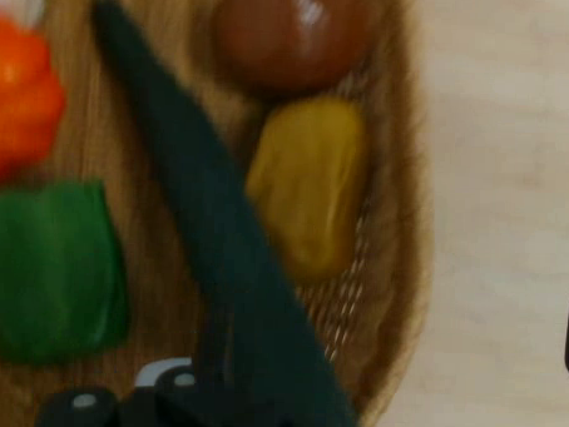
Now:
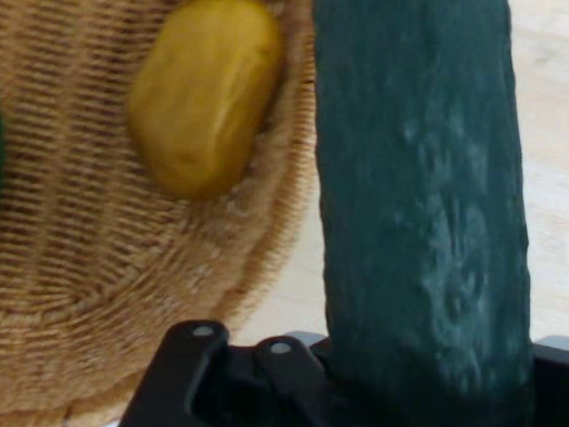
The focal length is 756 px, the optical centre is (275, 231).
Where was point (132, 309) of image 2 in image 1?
hidden
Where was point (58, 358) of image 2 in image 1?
out of view
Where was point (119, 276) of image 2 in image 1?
hidden
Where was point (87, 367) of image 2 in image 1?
out of view
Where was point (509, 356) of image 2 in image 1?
moved
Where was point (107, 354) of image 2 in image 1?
out of view
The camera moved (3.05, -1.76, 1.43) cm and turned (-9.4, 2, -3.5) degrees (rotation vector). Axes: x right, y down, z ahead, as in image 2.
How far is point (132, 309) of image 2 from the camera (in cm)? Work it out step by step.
Match in image 1: hidden, so can't triangulate
Depth ≈ 35.6 cm
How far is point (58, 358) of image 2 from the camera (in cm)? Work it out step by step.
Match in image 1: out of view, so can't triangulate
Depth ≈ 34.7 cm
